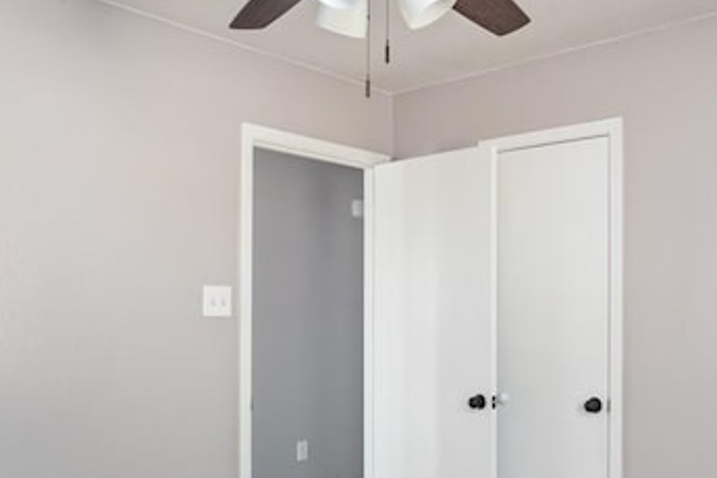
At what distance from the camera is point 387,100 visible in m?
3.77

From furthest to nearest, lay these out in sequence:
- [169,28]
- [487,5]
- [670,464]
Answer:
1. [169,28]
2. [670,464]
3. [487,5]

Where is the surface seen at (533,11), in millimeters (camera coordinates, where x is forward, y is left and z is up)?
(2631, -650, 833)

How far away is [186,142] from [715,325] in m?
2.14

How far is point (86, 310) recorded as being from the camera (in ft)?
8.59

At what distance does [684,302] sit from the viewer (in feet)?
8.25

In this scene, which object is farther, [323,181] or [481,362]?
[323,181]

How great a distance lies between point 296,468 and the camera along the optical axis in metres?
4.56

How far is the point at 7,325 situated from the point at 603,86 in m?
2.35

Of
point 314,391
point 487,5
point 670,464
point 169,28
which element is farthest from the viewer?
point 314,391

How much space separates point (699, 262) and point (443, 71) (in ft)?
4.92

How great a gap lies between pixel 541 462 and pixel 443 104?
5.80 ft

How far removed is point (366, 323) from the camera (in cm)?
362

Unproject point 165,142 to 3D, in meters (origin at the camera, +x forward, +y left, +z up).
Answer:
(2.88, 0.71, 0.35)

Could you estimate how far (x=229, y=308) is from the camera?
299 cm

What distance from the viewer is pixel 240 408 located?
298 centimetres

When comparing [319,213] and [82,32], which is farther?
[319,213]

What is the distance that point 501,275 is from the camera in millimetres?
3146

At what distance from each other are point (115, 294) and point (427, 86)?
1790 mm

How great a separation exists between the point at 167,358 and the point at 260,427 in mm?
1788

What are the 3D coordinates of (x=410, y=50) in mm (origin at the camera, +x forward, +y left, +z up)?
(3113, -235, 793)

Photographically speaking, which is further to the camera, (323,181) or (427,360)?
(323,181)

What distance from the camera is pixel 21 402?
96.6 inches
